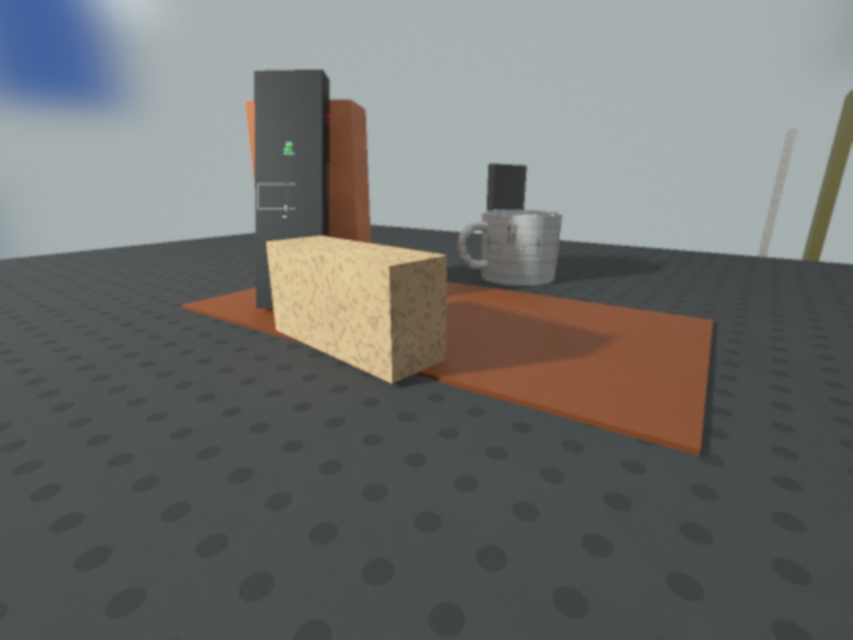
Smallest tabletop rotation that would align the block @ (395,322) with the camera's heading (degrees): 46
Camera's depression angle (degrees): 18
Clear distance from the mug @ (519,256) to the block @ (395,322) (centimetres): 18
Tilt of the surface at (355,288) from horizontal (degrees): 90
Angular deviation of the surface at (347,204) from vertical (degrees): 0
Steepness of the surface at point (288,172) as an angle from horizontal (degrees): 76
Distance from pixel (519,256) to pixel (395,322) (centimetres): 27
